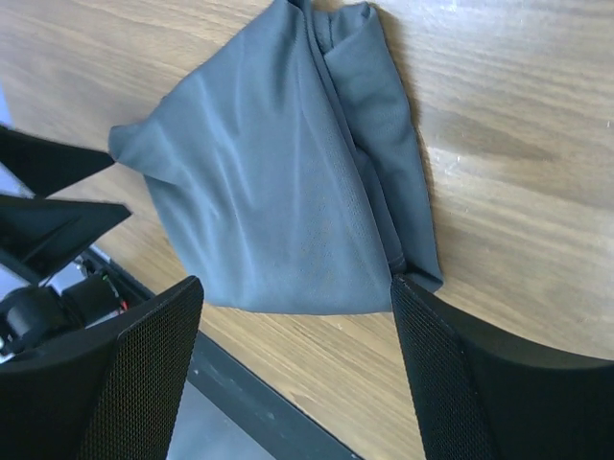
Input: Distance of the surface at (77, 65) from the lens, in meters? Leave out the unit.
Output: 0.383
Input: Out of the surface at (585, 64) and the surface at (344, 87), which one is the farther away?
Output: surface at (344, 87)
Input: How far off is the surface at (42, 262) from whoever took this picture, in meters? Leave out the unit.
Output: 0.276
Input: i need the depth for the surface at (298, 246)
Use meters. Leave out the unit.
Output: 0.237
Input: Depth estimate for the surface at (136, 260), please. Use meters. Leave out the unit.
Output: 0.489
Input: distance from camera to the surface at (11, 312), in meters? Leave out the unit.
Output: 0.450
